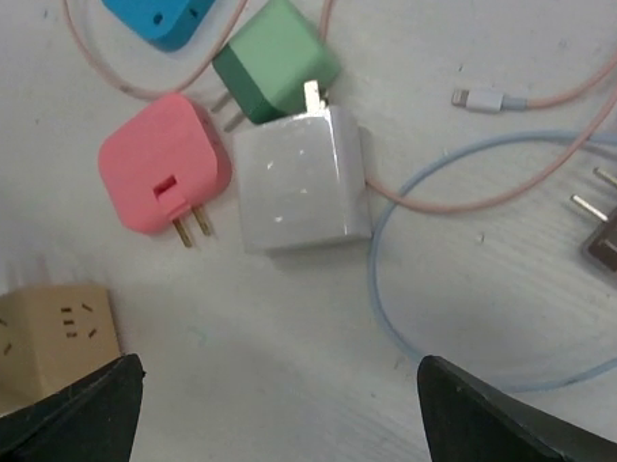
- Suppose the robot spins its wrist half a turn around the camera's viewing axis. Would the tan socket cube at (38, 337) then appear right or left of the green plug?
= right
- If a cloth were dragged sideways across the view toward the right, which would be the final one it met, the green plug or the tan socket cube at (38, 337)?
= the green plug
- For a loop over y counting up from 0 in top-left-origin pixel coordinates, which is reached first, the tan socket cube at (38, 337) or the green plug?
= the green plug
